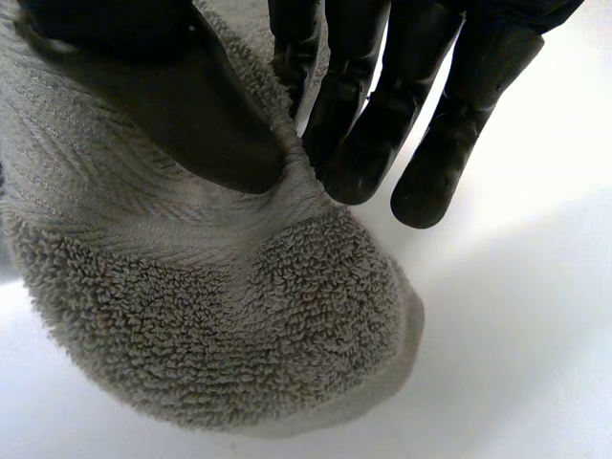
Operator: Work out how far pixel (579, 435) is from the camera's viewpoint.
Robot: 22.7 centimetres
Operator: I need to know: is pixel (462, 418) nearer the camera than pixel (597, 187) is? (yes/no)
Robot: yes
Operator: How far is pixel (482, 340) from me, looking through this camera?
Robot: 24.2 centimetres
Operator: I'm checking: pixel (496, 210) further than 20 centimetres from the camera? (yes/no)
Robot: yes
